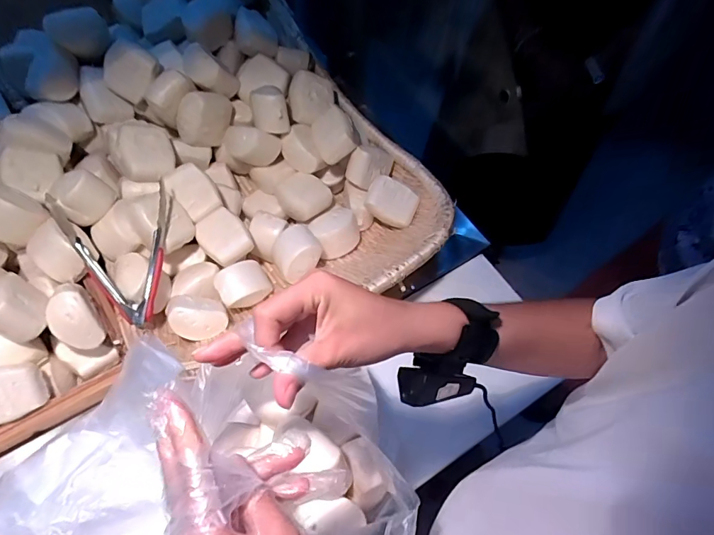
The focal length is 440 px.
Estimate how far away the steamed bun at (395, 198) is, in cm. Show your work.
Opposite edges: (367, 190), (415, 214)
Physical size ~ 9.1 cm
Apparent size = sqrt((415 - 367)**2 + (214 - 190)**2) = 54 px
Depth = focal length * physical size / apparent size = 440 * 9.1 / 54 = 74.1 cm
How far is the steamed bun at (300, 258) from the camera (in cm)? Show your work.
Opposite edges: (277, 267), (315, 236)
Physical size ~ 8.0 cm
Apparent size = sqrt((315 - 277)**2 + (267 - 236)**2) = 49 px
Depth = focal length * physical size / apparent size = 440 * 8.0 / 49 = 71.8 cm
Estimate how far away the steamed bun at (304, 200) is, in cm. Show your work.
Opposite edges: (285, 212), (327, 186)
Physical size ~ 8.4 cm
Apparent size = sqrt((327 - 285)**2 + (212 - 186)**2) = 49 px
Depth = focal length * physical size / apparent size = 440 * 8.4 / 49 = 75.4 cm
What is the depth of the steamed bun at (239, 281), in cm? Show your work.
Opposite edges: (219, 297), (266, 273)
Physical size ~ 8.4 cm
Apparent size = sqrt((266 - 219)**2 + (297 - 273)**2) = 53 px
Depth = focal length * physical size / apparent size = 440 * 8.4 / 53 = 69.7 cm
